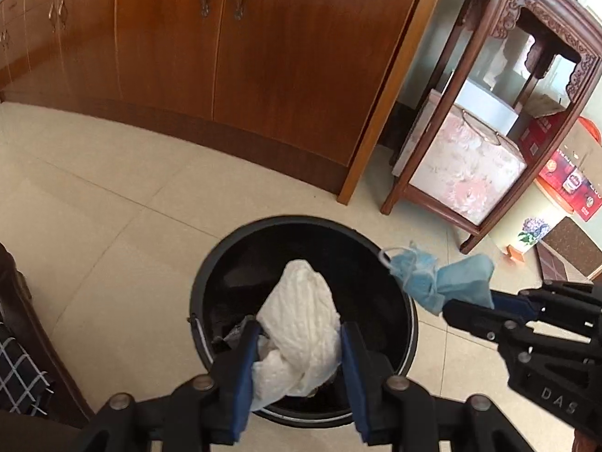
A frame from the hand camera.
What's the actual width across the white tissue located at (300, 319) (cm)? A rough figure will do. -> 3 centimeters.
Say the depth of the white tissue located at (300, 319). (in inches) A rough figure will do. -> 4 inches.
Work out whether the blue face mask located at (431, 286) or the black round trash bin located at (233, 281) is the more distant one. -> The black round trash bin.
